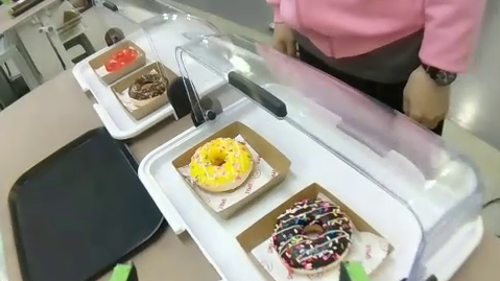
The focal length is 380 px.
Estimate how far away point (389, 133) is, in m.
0.324
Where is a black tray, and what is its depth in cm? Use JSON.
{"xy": [82, 211], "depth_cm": 60.4}
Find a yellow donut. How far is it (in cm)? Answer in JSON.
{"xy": [221, 164], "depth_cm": 57.0}
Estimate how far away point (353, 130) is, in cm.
33.4
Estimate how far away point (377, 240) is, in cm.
40.2
